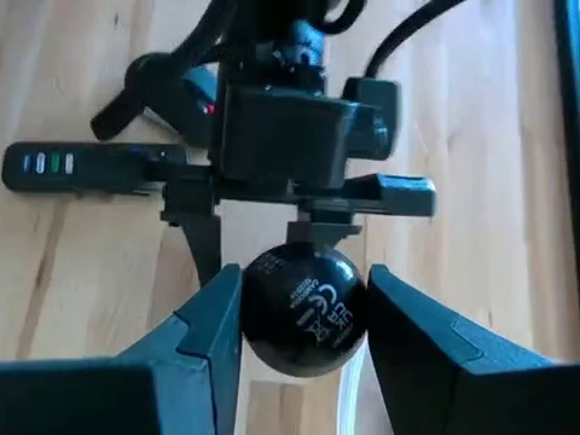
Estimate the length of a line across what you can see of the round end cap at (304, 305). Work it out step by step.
Real size: about 3.3 cm
Edge pixels: (304, 242), (304, 376)
Size in the image = 376 - 242 = 134 px
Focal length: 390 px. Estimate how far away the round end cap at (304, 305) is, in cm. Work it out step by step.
Depth = focal length * real size / size in the image = 390 * 3.3 / 134 = 9.6 cm
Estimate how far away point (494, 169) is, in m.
0.41
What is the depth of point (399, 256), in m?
0.36
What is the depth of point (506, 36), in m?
0.46
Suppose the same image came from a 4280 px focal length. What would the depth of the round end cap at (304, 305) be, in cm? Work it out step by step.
Depth = focal length * real size / size in the image = 4280 * 3.3 / 134 = 105.4 cm
